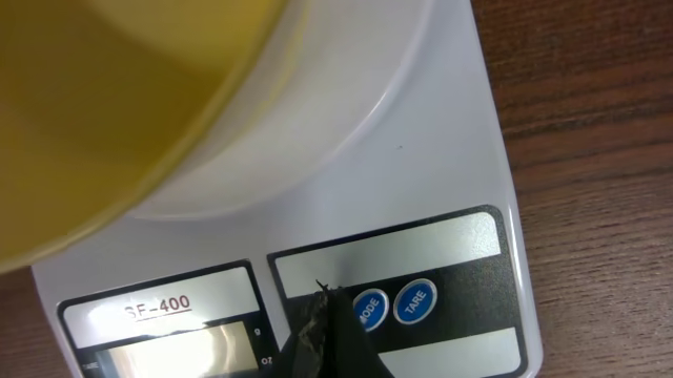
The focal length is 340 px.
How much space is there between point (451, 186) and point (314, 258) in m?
0.045

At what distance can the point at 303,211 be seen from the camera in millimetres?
100

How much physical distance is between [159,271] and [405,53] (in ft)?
0.315

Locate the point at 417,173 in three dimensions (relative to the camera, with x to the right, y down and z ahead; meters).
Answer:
(0.023, -0.004, 0.096)

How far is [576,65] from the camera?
0.112 meters

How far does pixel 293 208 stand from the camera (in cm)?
10.0

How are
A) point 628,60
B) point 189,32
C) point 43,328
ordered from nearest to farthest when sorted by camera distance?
point 189,32 < point 628,60 < point 43,328

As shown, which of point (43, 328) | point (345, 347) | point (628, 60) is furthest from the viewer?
point (43, 328)

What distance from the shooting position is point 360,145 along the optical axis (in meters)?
0.096

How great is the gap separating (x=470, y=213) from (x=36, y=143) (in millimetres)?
113

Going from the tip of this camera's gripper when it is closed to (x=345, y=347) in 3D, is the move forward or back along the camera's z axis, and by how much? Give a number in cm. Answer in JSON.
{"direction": "back", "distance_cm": 3.1}

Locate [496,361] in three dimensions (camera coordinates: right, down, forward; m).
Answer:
(0.049, 0.053, 0.104)

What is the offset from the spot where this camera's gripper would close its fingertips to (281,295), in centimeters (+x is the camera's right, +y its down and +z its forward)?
(-1.6, -0.1, 0.9)

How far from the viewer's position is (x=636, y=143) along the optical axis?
11.1 cm

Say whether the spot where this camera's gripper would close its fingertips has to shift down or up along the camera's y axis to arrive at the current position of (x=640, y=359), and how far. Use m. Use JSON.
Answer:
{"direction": "down", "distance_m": 0.024}

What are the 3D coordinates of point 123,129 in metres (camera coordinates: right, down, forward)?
(-0.054, -0.015, 0.086)

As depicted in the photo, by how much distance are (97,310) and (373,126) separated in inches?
4.18

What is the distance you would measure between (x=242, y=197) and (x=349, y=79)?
41 millimetres

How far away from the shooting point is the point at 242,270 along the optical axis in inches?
4.10

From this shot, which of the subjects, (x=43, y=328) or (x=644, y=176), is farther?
(x=43, y=328)

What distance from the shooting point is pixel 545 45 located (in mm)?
112

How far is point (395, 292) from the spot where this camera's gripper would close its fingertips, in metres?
0.020

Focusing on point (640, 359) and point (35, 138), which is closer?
point (35, 138)

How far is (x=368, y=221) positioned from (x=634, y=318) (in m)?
0.099

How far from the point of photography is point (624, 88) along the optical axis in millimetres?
111

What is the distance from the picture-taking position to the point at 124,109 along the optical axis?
0.086 metres
